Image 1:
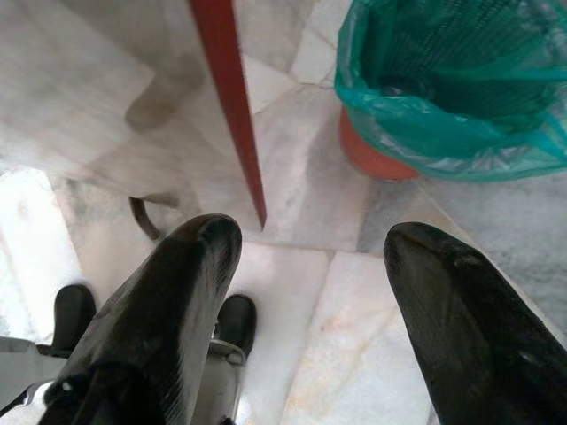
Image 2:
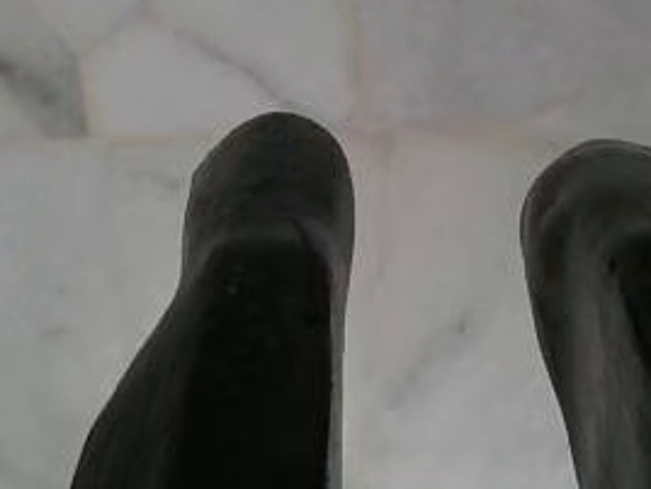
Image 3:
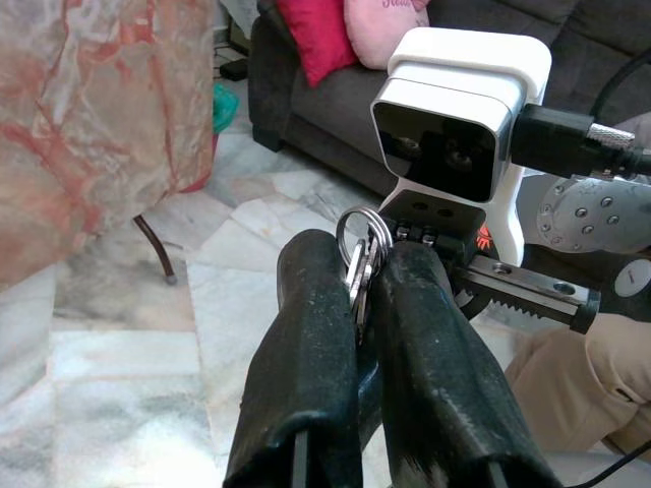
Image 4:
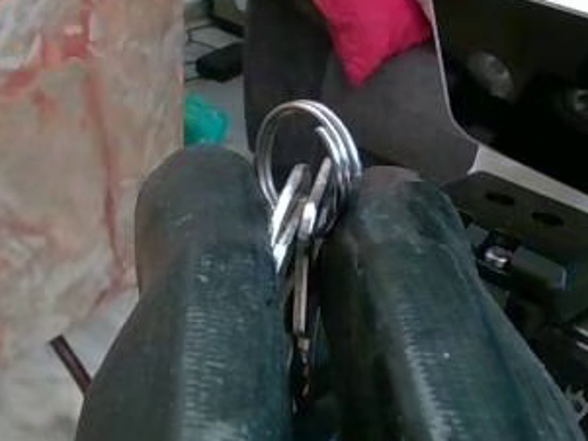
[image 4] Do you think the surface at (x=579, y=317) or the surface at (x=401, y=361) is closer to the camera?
surface at (x=401, y=361)

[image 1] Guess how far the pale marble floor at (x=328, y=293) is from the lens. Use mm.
640

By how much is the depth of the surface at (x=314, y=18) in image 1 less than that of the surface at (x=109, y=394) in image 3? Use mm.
163

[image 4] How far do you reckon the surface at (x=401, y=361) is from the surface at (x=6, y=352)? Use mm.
948

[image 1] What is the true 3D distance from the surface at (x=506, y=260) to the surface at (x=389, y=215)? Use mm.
227

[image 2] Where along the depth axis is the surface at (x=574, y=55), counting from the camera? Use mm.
603

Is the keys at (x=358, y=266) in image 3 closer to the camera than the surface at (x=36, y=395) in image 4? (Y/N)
Y

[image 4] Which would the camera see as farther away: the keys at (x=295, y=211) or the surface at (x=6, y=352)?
surface at (x=6, y=352)

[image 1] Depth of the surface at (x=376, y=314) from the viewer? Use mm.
633

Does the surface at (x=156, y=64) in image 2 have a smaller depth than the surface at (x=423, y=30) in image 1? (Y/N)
N

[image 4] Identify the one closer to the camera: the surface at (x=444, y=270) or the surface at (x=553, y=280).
surface at (x=444, y=270)

